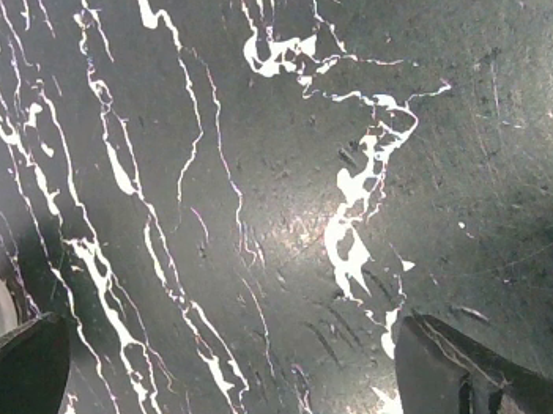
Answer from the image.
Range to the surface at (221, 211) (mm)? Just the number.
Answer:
238
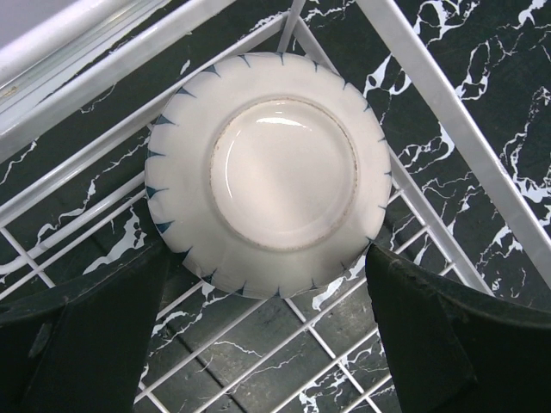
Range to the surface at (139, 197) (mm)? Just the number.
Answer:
206
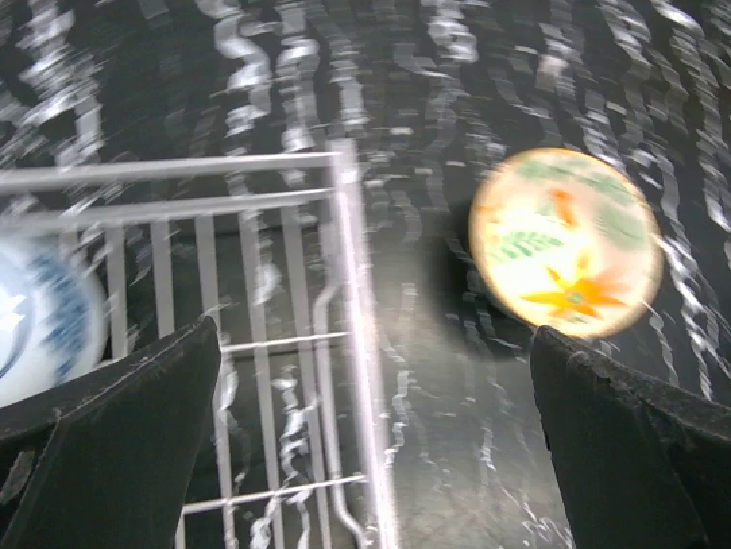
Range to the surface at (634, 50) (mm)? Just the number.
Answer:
449
